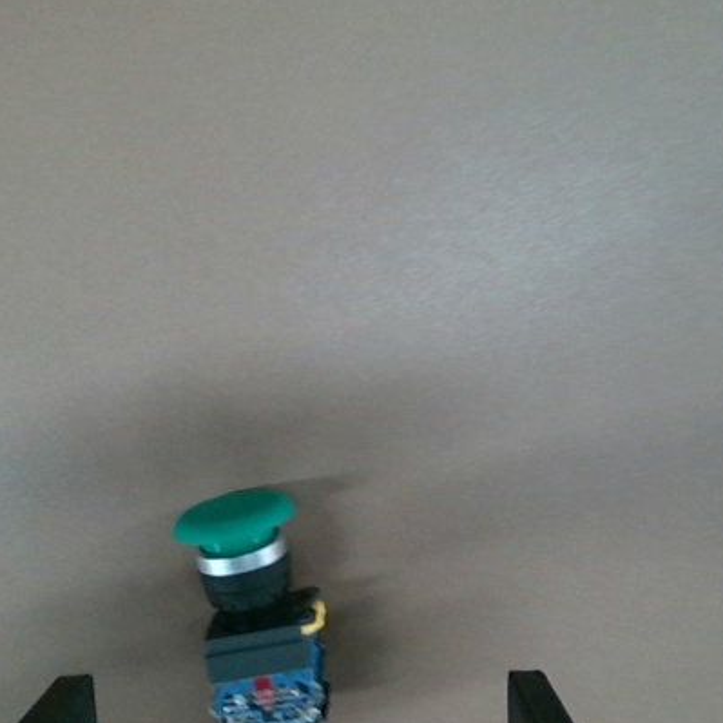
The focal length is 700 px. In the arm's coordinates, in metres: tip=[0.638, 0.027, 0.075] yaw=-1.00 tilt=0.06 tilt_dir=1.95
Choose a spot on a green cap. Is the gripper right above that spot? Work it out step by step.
Green cap: pixel (229, 526)
Going straight down, the gripper lands at: (328, 574)
Gap right in the picture ≈ -0.030 m
Gap up in the picture ≈ 0.024 m
Picture right, in the arm's axes = (cos(yaw), sin(yaw)) = (cos(-1.00), sin(-1.00)) = (0.540, -0.841)
Picture up, in the arm's axes = (-sin(yaw), cos(yaw)) = (0.841, 0.540)
Move = gap right × picture right + gap up × picture up = -0.030 × (0.540, -0.841) + 0.024 × (0.841, 0.540) = (0.004, 0.038) m
Goal = tip + move = (0.638, 0.027) + (0.004, 0.038) = (0.642, 0.065) m
Length of the move = √(0.004² + 0.038²) = 0.038 m
Lined up (within 0.02 m)? 0.038 ≥ 0.02, so no
